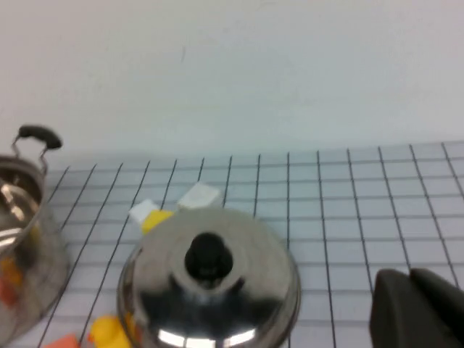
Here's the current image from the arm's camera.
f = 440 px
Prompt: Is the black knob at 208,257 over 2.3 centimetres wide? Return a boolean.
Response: true

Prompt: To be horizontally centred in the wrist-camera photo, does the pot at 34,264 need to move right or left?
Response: right

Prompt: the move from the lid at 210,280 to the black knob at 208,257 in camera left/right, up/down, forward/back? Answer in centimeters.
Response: 0.2 centimetres left, 2.8 centimetres up and 1.6 centimetres back

